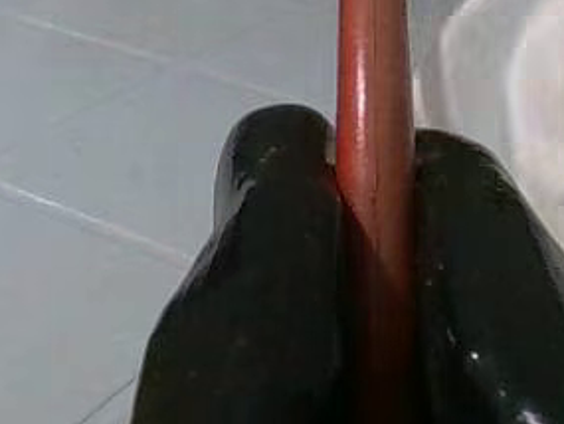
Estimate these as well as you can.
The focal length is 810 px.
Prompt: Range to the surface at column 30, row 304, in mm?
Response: roughly 236 millimeters

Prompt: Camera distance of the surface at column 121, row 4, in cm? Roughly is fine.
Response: roughly 42 centimeters

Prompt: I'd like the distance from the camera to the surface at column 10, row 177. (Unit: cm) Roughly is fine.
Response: roughly 28 centimeters

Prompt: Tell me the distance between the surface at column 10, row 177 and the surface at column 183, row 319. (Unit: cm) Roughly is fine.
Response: roughly 24 centimeters

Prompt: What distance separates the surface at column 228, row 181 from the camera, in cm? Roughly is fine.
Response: roughly 9 centimeters

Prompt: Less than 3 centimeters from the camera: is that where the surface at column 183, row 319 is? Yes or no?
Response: no

